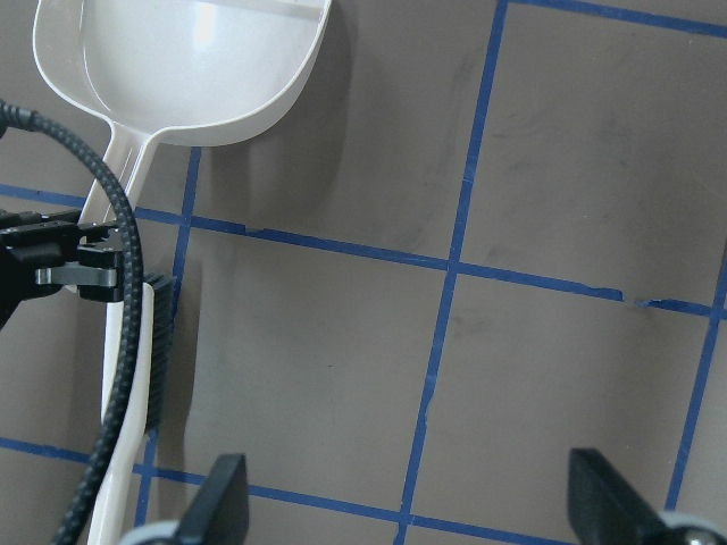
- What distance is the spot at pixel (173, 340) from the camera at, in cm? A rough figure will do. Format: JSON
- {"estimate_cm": 48}
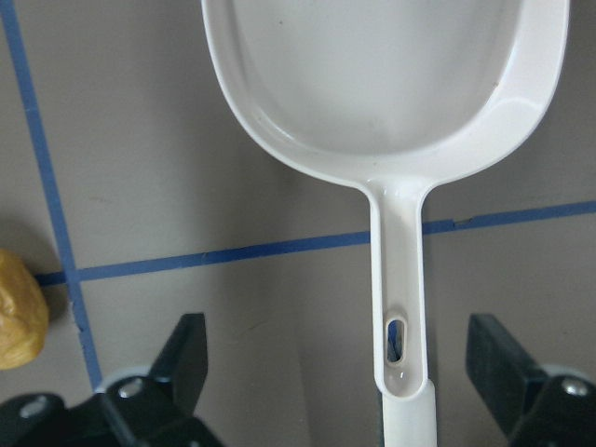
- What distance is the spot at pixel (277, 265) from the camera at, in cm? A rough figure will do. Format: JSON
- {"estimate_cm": 31}
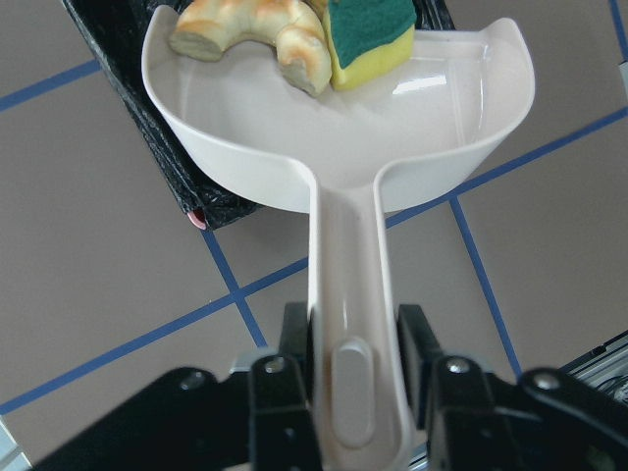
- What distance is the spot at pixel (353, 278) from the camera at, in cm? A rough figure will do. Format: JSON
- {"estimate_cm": 16}
